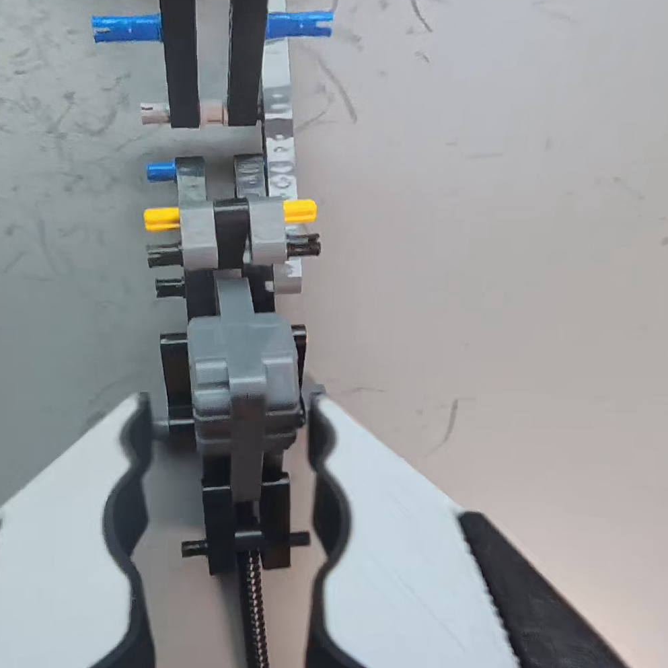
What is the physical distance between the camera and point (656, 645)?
0.636ft

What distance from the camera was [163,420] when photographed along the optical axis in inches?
6.27

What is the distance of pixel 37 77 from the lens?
0.164 meters

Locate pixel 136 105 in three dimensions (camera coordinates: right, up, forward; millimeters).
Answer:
(-61, 65, 170)

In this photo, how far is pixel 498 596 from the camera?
7.8 centimetres

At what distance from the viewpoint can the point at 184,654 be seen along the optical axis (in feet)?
0.504

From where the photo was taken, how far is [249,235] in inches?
5.37

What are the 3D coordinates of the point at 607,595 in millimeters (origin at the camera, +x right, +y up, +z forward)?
(91, -92, 191)

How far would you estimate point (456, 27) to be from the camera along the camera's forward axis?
19.7 cm

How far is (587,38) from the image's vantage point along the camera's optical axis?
207mm

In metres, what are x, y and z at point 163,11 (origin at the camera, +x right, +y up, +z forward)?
(-0.039, 0.067, 0.130)

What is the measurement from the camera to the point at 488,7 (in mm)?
200
